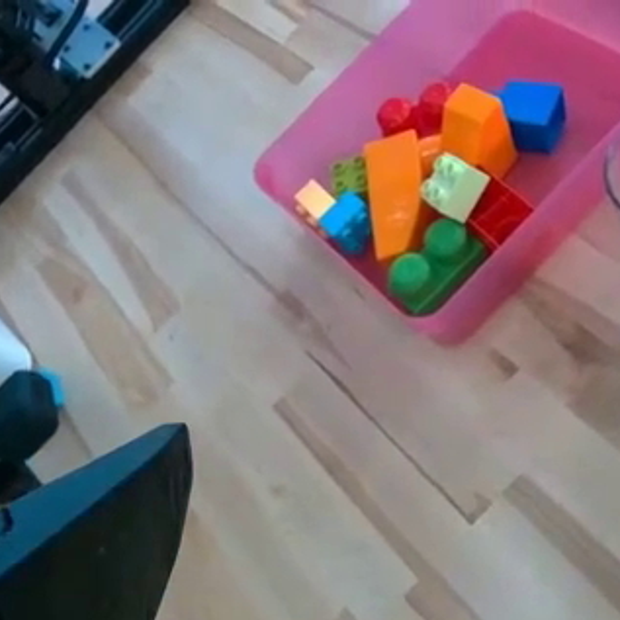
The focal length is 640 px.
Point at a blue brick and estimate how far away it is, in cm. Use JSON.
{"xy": [534, 106], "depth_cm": 40.8}
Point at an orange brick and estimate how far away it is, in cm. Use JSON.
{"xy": [478, 143], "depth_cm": 39.2}
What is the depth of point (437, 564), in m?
0.37
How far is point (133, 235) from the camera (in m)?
0.56
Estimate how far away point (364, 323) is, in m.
0.44
